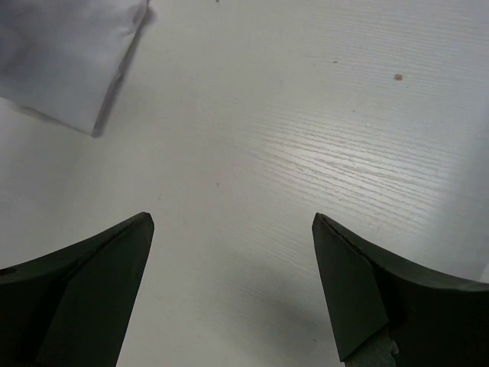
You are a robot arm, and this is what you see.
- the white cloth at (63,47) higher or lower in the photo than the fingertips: higher
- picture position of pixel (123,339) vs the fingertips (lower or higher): lower
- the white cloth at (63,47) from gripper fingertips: 341 mm
